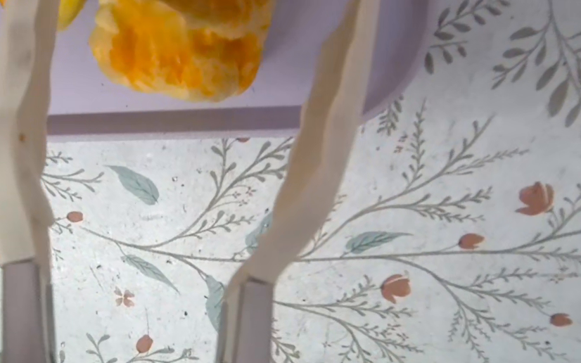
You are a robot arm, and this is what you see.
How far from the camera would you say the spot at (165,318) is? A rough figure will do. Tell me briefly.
From the viewpoint of this photo, the spot at (165,318) is 22 cm away.

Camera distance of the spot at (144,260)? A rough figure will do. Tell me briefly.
The estimated depth of the spot at (144,260) from the camera is 21 cm.

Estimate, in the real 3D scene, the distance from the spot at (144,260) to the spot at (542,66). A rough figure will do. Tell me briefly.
The distance separating the spot at (144,260) and the spot at (542,66) is roughly 17 cm.

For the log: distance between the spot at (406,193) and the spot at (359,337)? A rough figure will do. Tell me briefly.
The distance separating the spot at (406,193) and the spot at (359,337) is roughly 6 cm.

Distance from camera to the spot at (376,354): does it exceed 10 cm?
Yes.

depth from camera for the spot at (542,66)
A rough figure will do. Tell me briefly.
The spot at (542,66) appears at a camera distance of 21 cm.

